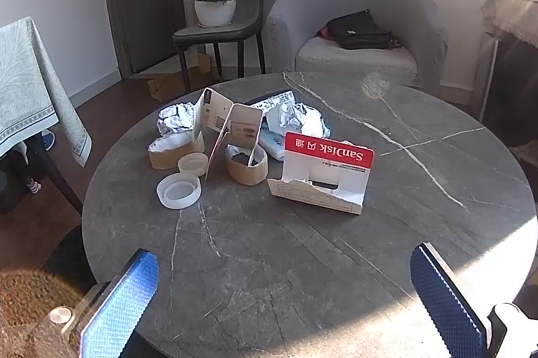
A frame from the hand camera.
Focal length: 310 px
Query: Which one, the red-and-white torn SanDisk card package or the white round plastic lid @ (179, 191), is not the leftmost of the two?
Result: the red-and-white torn SanDisk card package
Query: If the image were rotated 180 degrees, which side would the white round plastic lid @ (179, 191) be on, left or right?
Result: right
Query: If the arms must not cross, with one working from the image's left and the other from its right, which object goes to the right arm, the red-and-white torn SanDisk card package or the smaller white lid @ (192, 165)?
Result: the red-and-white torn SanDisk card package
